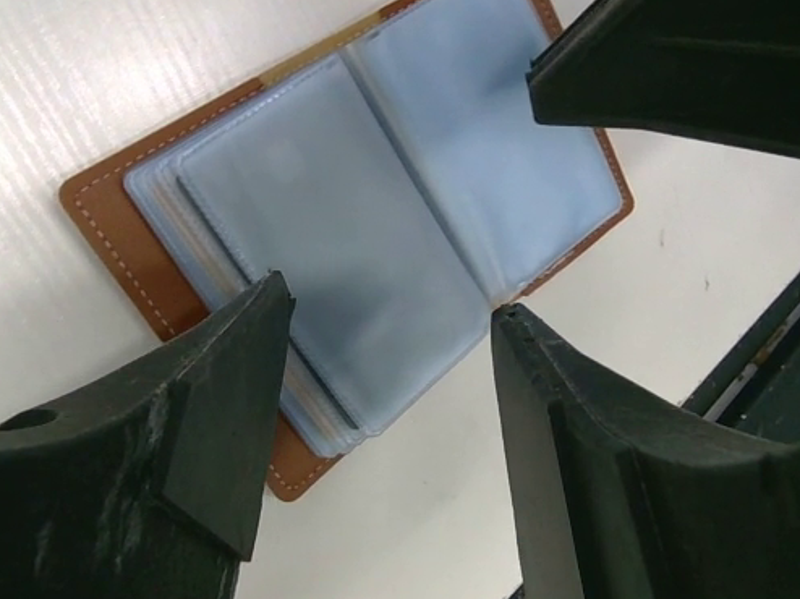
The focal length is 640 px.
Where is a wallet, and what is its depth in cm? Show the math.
Pixel: (382, 167)
Opposite edges: (286, 62), (452, 364)
Size in the image = √((452 − 286)² + (364 − 62)²) = 345 px
True size ≈ 10.0 cm
Depth = focal length × true size / size in the image = 640 × 10.0 / 345 = 18.6 cm
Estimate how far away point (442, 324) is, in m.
0.19
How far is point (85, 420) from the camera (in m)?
0.08
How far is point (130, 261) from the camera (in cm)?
15.3
